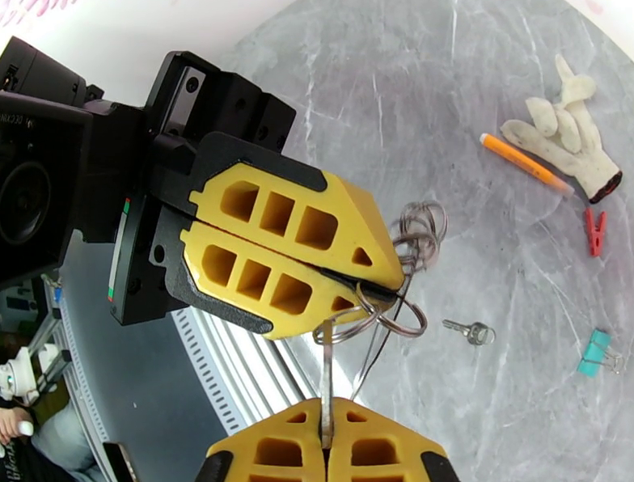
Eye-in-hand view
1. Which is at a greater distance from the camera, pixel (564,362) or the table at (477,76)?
The table at (477,76)
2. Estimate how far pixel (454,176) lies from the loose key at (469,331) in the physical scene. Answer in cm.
17.7cm
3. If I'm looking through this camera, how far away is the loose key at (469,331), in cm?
33.3cm
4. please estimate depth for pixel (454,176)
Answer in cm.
37.1cm
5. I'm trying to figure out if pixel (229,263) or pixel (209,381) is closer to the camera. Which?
Pixel (229,263)
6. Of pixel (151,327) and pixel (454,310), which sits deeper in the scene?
Pixel (151,327)
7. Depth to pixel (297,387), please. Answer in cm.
38.9cm
